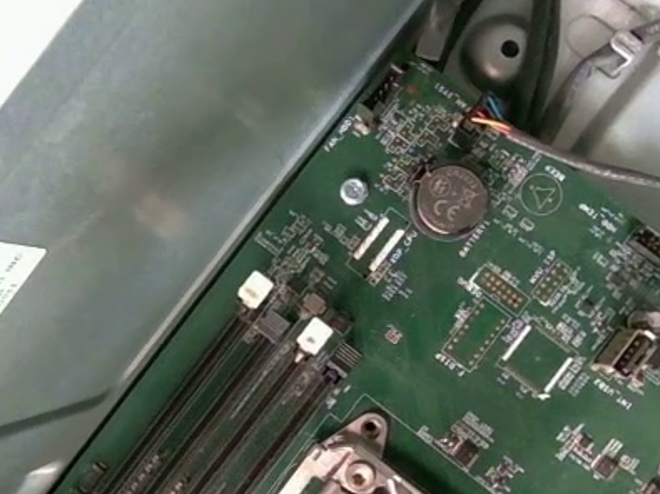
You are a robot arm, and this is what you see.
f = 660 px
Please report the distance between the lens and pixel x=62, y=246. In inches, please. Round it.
4
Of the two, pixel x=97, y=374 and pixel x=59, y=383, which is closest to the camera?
pixel x=59, y=383
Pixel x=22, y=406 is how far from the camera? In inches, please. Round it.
5
